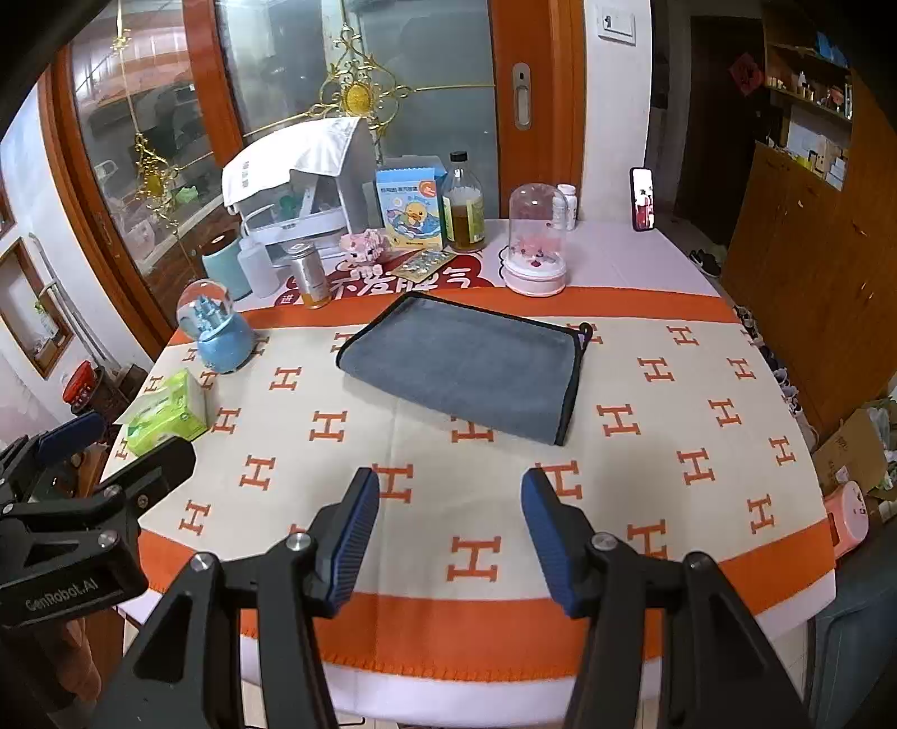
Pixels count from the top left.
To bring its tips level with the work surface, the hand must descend 20.3cm.
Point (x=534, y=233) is 10.0cm above the work surface.
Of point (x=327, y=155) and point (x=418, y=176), point (x=327, y=155) is higher.
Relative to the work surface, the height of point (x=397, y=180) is 15.0cm.
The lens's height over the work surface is 32.6cm.
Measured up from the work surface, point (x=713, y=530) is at 0.0cm.
